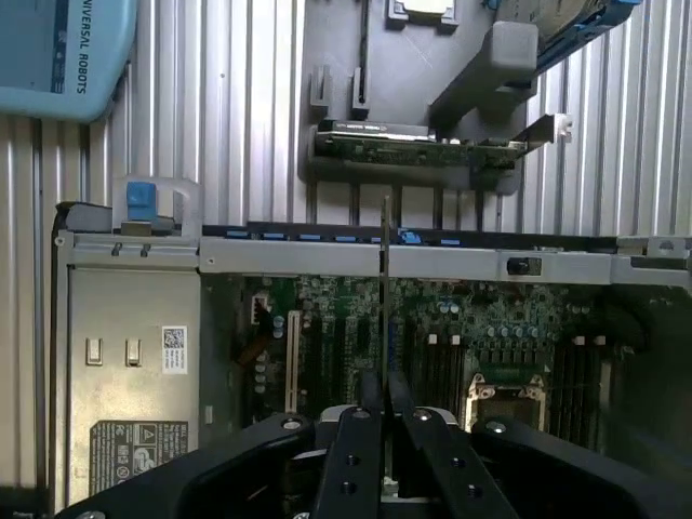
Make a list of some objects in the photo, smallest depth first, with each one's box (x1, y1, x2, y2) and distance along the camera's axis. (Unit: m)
open metal server chassis: [49, 229, 692, 511], 0.217 m
blue black plastic part: [536, 0, 642, 76], 0.244 m

